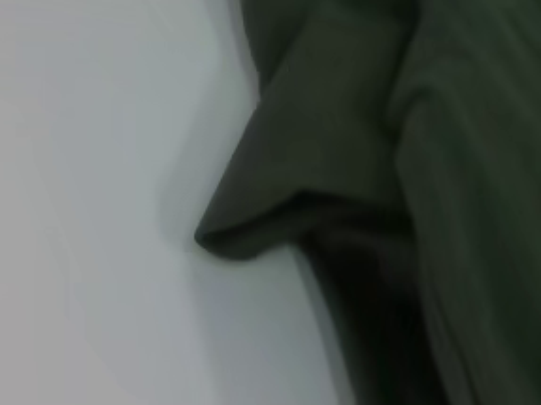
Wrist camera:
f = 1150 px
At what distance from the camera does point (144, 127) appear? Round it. 0.27 m
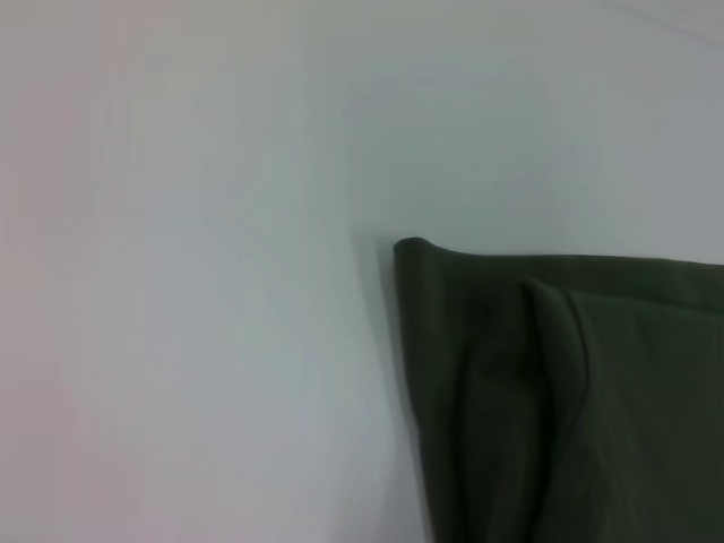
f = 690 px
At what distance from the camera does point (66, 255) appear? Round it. 0.19 m
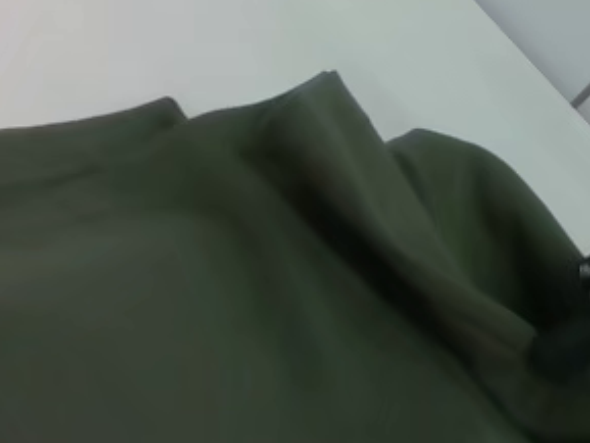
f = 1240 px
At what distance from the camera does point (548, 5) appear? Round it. 0.82 m
